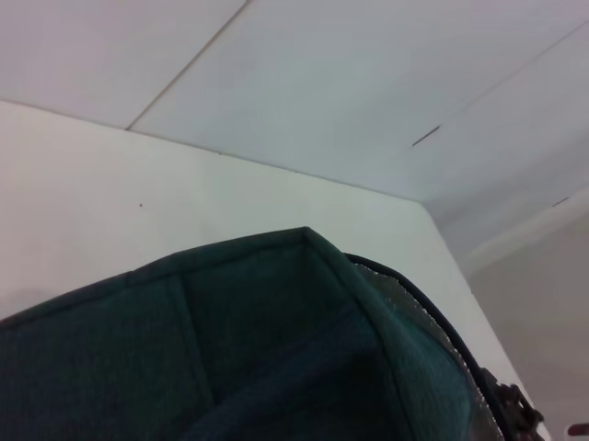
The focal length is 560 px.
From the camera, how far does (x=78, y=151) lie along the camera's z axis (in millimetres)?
447

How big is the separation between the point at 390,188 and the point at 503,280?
31.62 inches

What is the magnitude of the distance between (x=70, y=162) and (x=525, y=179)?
83.3cm

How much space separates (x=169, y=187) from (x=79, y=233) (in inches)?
4.55

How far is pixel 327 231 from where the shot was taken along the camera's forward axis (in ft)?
2.222

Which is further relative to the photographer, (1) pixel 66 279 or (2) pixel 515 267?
(2) pixel 515 267

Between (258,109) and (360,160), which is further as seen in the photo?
(360,160)

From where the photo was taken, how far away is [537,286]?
145.9 centimetres

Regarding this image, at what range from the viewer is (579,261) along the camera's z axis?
1406mm

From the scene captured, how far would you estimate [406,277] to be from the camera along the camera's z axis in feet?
2.537

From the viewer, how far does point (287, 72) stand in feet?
1.653

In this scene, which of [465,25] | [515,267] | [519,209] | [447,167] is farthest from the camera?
[515,267]

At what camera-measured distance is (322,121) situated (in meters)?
0.601

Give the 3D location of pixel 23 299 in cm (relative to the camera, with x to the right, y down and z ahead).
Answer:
(-16.3, 4.7, 34.8)

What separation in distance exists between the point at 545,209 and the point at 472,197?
1.071 feet

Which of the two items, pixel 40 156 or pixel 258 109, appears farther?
pixel 258 109

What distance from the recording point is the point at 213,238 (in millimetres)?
513

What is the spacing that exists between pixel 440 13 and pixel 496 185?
1.833 ft

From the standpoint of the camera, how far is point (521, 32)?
567 millimetres

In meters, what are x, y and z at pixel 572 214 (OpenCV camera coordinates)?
(0.679, -0.021, 1.355)

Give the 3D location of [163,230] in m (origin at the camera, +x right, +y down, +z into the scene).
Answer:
(-0.105, 0.006, 0.470)

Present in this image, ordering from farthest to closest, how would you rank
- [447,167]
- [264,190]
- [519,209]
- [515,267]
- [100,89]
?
[515,267]
[519,209]
[447,167]
[264,190]
[100,89]

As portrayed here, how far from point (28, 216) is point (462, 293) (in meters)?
0.695
